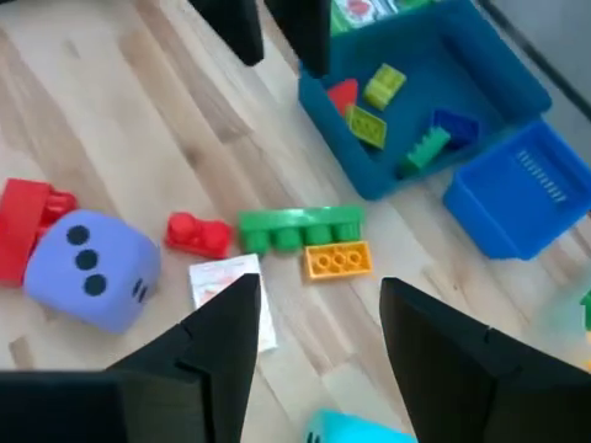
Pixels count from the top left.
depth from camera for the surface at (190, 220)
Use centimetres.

36.6cm.

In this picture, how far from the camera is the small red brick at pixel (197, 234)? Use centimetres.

37.2cm.

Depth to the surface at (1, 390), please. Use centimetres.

3.4cm.

